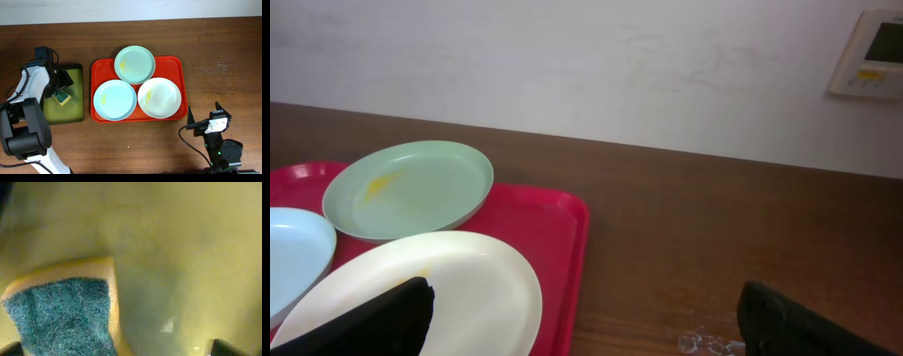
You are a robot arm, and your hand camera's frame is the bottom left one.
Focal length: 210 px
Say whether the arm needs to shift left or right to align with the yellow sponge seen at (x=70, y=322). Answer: left
